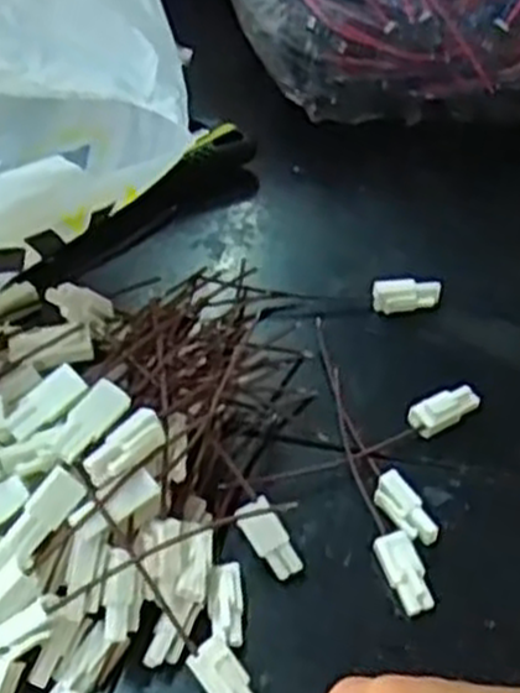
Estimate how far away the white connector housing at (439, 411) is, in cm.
33.7
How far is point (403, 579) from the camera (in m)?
0.29
